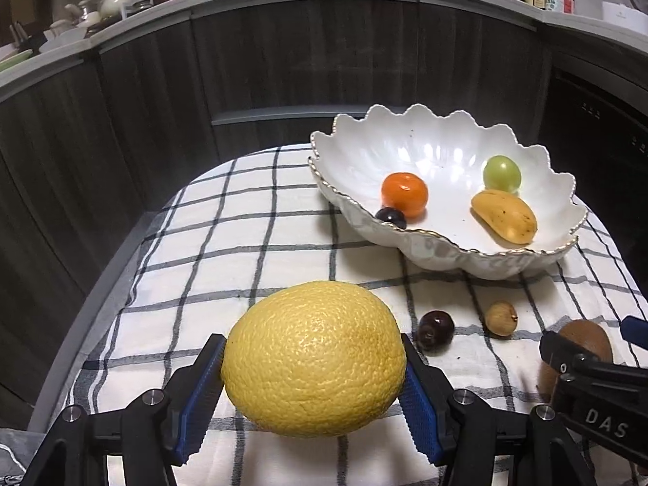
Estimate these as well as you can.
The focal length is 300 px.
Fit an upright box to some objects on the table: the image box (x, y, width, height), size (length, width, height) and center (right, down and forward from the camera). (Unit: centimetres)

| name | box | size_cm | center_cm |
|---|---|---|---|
| small brown longan | [485, 301, 33, 37] | [2.3, 2.0, 2.0] | [12.8, 5.6, 18.5] |

